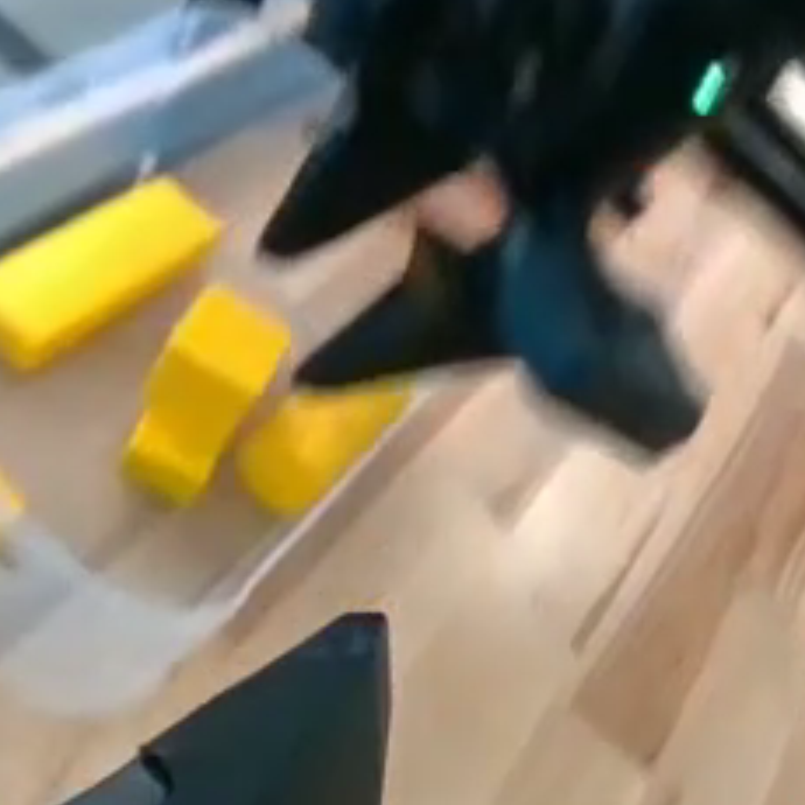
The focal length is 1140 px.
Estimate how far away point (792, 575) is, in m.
0.49
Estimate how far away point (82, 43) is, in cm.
169.5
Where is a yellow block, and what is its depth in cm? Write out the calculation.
Pixel: (75, 278)
Edge pixels: (63, 227), (117, 317)
Size in the image = sqrt((117 - 63)**2 + (317 - 227)**2) = 105 px
Real size ~ 3.4 cm
Distance from the camera = focal length * real size / size in the image = 1140 * 3.4 / 105 = 36.9 cm
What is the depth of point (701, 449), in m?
0.51
